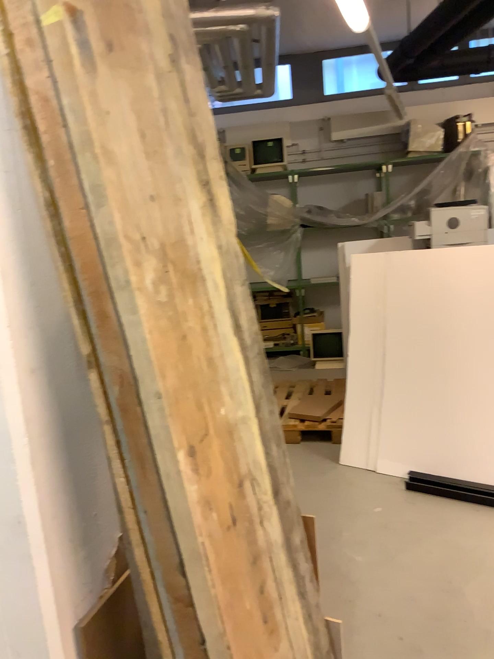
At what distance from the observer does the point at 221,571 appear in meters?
1.06

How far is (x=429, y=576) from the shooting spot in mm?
2373

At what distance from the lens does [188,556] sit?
3.41ft

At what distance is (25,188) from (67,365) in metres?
0.40

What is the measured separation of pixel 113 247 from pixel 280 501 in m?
0.80

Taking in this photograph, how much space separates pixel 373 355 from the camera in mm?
3553

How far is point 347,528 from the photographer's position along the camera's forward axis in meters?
2.81

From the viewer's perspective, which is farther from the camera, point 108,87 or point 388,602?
point 388,602

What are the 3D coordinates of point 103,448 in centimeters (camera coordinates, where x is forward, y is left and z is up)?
(110, 29, -25)

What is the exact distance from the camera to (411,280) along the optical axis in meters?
3.41

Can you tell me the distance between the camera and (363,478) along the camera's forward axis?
3357 mm

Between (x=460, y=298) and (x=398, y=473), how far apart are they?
3.70ft

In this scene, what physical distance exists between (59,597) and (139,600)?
25 centimetres

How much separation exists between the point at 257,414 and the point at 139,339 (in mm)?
461

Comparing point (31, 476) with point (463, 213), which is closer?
point (31, 476)

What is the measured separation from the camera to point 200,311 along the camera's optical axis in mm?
1150

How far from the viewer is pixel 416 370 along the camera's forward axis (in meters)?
3.38

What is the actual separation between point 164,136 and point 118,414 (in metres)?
0.56

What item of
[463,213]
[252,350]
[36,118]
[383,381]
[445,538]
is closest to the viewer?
[36,118]

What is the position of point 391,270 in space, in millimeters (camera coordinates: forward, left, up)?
(3494, -928, 332)

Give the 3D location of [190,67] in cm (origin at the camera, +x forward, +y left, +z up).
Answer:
(135, 14, 63)

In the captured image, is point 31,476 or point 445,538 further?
point 445,538

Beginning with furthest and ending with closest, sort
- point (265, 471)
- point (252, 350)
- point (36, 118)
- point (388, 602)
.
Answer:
1. point (388, 602)
2. point (252, 350)
3. point (265, 471)
4. point (36, 118)
